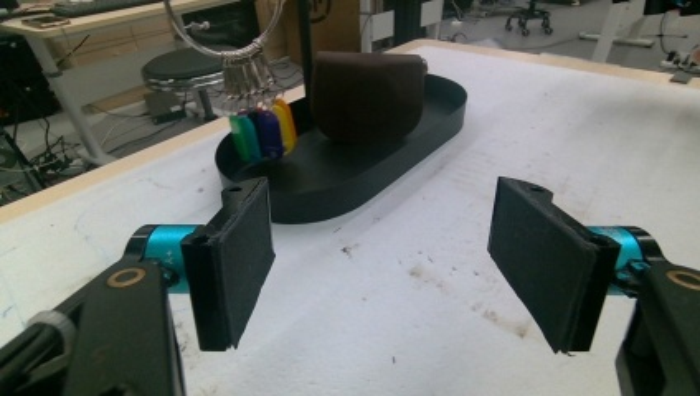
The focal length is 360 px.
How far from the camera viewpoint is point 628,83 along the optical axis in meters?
0.474

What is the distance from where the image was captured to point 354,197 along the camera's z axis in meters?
0.283

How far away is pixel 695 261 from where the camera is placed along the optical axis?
9.07 inches

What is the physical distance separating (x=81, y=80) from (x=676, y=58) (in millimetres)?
3267

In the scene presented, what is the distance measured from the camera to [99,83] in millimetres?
1483

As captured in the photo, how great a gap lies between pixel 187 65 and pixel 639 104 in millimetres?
1078

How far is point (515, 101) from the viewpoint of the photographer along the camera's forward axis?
445mm

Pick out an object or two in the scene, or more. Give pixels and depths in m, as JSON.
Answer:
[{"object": "pouch", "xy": [367, 94], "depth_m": 0.334}]

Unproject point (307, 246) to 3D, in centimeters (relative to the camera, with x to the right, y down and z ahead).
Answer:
(-3.1, 3.5, 26.0)

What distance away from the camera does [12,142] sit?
1223mm

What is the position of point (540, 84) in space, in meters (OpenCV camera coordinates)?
(0.259, -0.153, 0.483)

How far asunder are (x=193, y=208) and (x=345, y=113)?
0.536 feet

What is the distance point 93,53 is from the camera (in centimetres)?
144.1

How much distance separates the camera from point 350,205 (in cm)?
28.5

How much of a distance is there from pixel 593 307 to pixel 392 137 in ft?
1.015

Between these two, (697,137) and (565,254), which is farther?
(697,137)

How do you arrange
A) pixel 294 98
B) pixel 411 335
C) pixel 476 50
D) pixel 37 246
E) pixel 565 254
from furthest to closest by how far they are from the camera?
1. pixel 476 50
2. pixel 294 98
3. pixel 37 246
4. pixel 411 335
5. pixel 565 254

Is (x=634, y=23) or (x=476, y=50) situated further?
(x=634, y=23)
